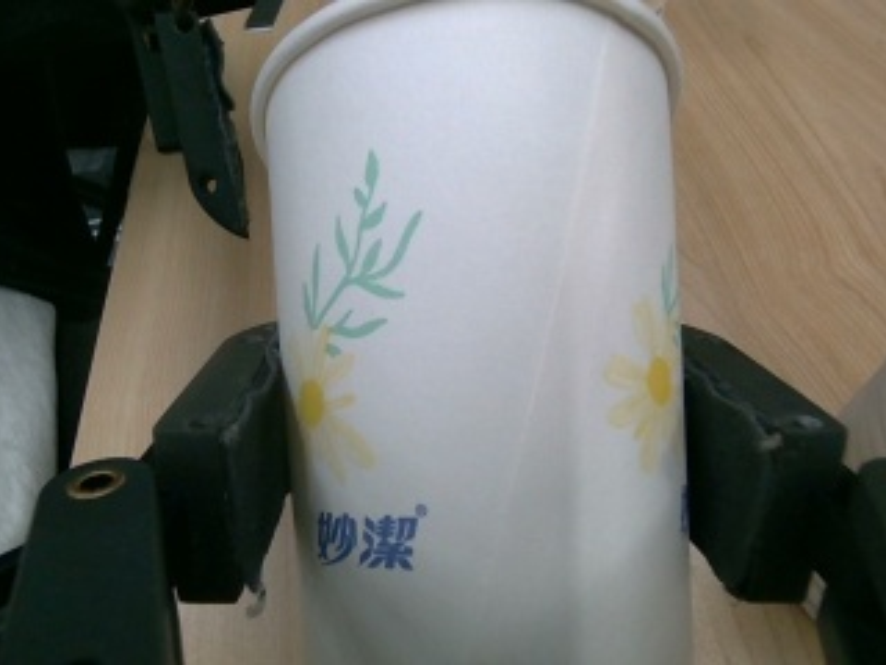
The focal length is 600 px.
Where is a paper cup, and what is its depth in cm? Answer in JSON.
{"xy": [463, 117], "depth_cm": 7.1}
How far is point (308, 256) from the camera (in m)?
0.079
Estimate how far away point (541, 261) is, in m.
0.071
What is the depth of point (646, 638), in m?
0.073
